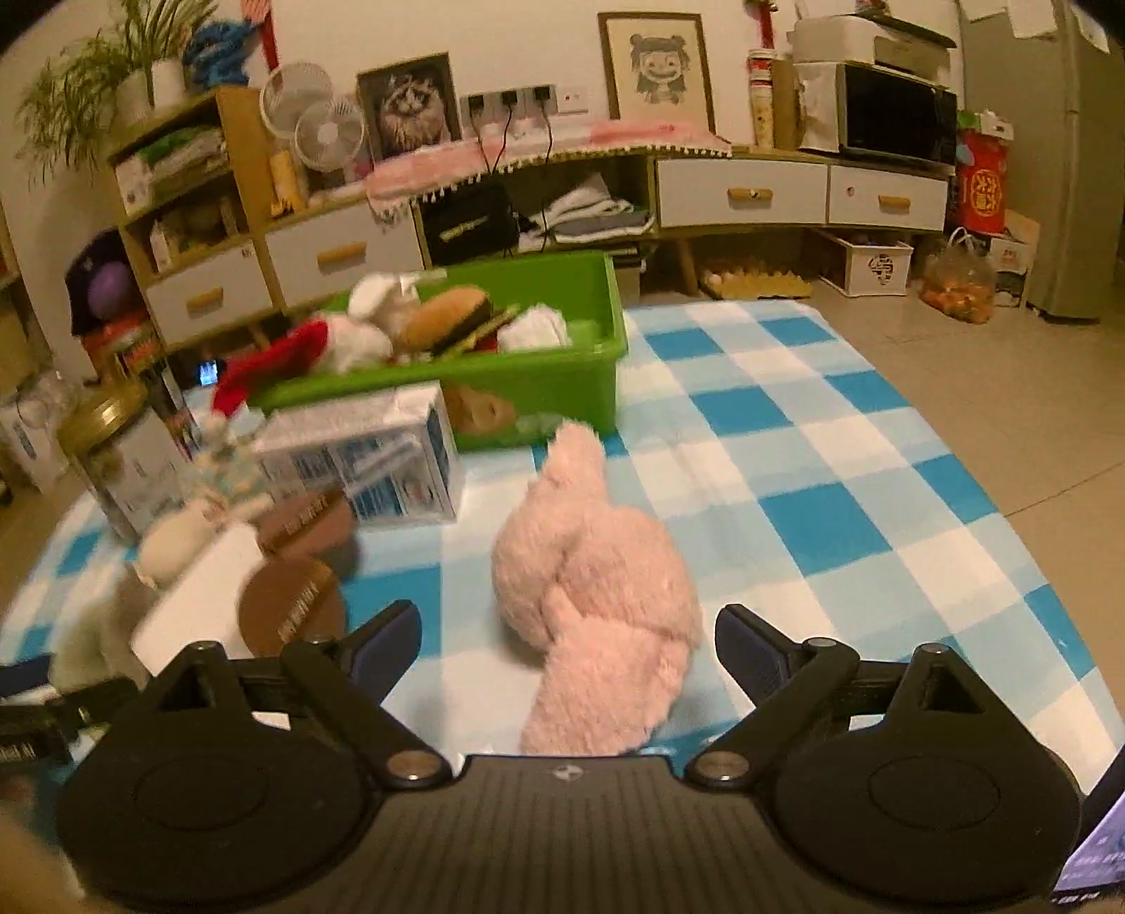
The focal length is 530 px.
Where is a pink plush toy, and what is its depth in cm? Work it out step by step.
Location: (591, 582)
Endpoints: (498, 604), (688, 572)
Size in pixels = √((688 - 498)² + (604 - 572)²) = 193 px
True size ≈ 6.8 cm
Distance = focal length · true size / size in pixels = 530 · 6.8 / 193 = 18.7 cm
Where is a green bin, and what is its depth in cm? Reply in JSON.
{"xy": [501, 398], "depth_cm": 29.6}
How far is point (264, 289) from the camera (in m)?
1.037
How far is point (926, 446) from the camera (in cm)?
27.8
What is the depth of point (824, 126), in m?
0.976
